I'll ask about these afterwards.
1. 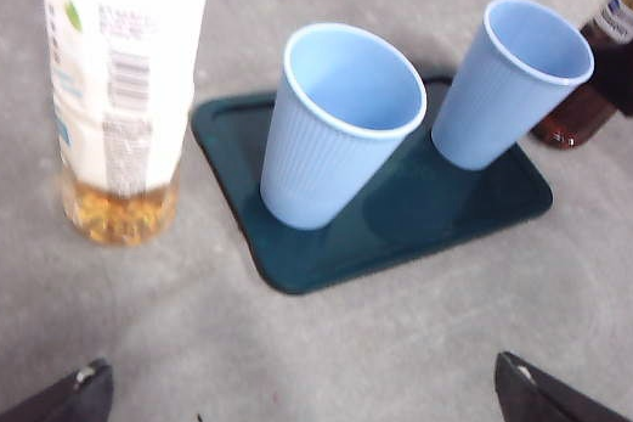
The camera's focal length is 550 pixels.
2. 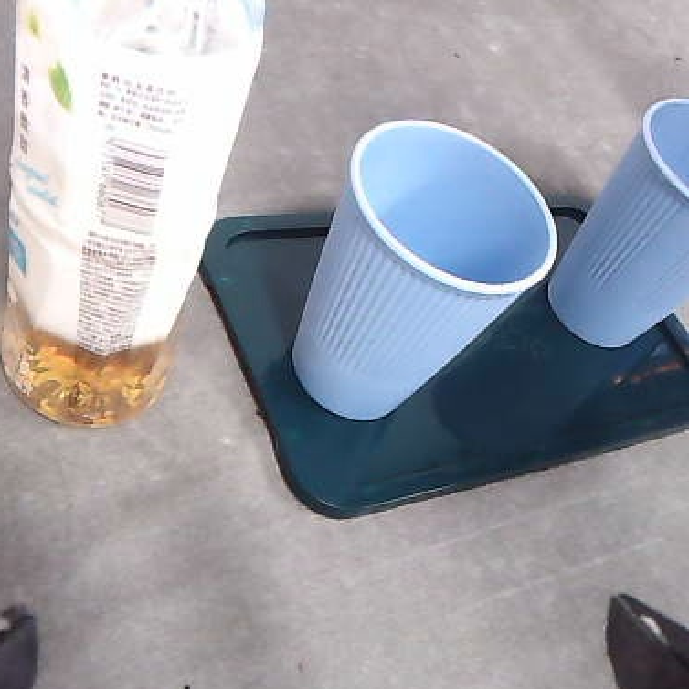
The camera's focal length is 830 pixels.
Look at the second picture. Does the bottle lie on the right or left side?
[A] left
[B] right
[A]
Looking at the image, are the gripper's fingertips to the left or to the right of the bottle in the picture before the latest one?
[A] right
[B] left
[A]
